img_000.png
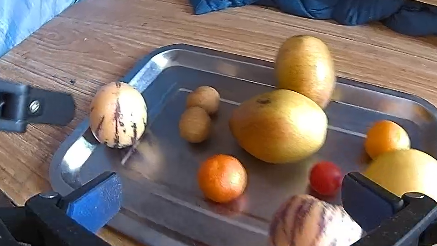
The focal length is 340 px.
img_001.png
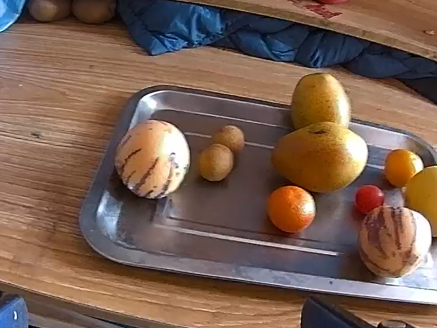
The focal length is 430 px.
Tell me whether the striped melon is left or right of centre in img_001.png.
left
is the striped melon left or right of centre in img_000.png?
right
